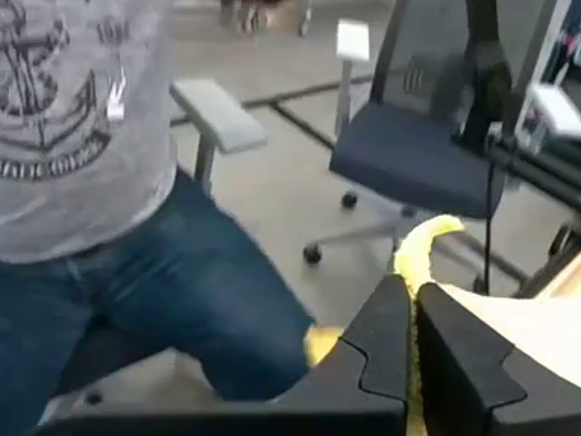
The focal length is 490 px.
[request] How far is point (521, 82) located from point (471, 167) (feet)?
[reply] approx. 1.0 feet
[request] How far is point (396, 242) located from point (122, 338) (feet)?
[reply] approx. 3.4 feet
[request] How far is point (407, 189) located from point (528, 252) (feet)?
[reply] approx. 2.5 feet
